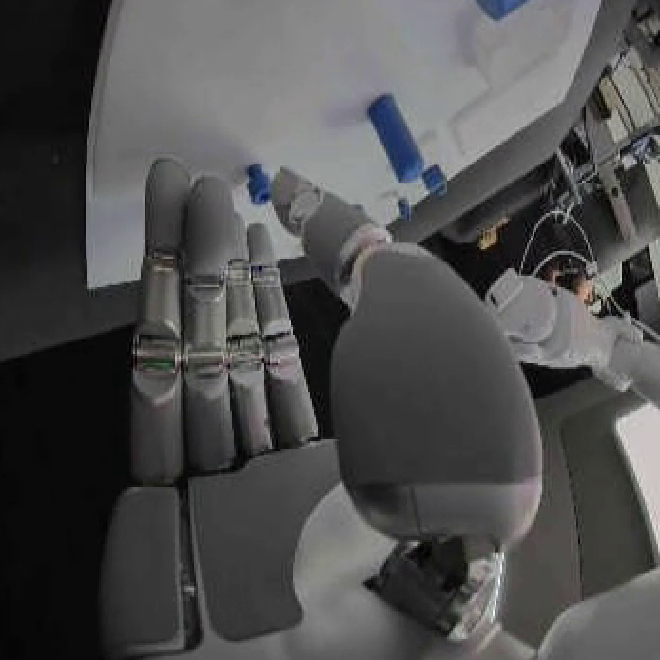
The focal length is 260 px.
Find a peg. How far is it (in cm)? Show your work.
Pixel: (394, 137)
Edges: (377, 97), (415, 180)
Size in the image = √((415 − 377)² + (180 − 97)²) = 91 px
Actual size ≈ 4.2 cm
Distance = focal length × actual size ÷ size in the image = 260 × 4.2 ÷ 91 = 12.0 cm
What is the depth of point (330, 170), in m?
0.184
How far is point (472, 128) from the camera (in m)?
0.207
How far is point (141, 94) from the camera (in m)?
0.068
